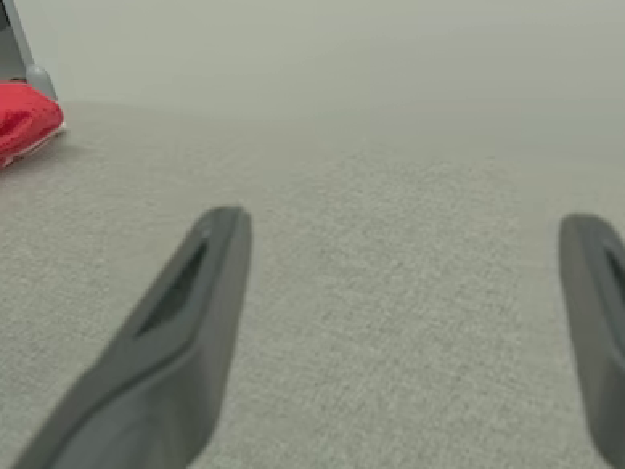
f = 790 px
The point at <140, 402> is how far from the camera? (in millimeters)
78
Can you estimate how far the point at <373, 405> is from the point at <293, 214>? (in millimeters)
146
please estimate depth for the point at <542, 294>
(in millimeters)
294
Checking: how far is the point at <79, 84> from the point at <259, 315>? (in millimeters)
876
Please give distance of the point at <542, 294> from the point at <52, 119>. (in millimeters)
325
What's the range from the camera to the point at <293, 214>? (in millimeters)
385
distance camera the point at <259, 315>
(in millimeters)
313
